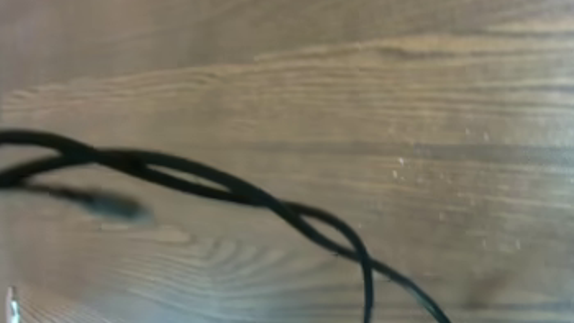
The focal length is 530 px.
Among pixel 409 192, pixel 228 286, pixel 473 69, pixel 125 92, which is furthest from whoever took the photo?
pixel 125 92

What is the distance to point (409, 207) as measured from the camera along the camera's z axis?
365mm

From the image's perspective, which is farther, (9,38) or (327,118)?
(9,38)

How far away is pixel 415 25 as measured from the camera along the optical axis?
0.357 meters

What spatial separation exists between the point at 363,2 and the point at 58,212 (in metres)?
0.539

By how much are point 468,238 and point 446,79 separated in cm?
10.5

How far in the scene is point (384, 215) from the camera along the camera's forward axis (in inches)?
14.91

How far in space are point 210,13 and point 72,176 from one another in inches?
12.79

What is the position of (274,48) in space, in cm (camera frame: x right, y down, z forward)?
(-0.8, -9.2, 45.0)

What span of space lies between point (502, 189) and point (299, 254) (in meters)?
0.185

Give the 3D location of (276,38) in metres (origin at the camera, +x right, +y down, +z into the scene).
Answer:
(-0.007, -0.099, 0.448)

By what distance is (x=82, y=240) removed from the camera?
706mm

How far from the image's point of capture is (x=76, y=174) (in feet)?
2.312

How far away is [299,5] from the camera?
42.9cm

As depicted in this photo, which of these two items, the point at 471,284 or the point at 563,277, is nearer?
the point at 563,277

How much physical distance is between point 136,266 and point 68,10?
1.054 ft

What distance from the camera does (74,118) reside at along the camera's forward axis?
0.698m

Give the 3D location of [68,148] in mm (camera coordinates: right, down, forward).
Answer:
(-272, -14, 717)

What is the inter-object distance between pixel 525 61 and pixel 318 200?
0.620ft

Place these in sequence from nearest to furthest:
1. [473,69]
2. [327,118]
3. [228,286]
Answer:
[473,69] → [327,118] → [228,286]

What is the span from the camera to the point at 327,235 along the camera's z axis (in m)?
0.418

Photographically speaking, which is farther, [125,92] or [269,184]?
[125,92]

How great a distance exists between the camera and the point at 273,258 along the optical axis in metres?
0.463
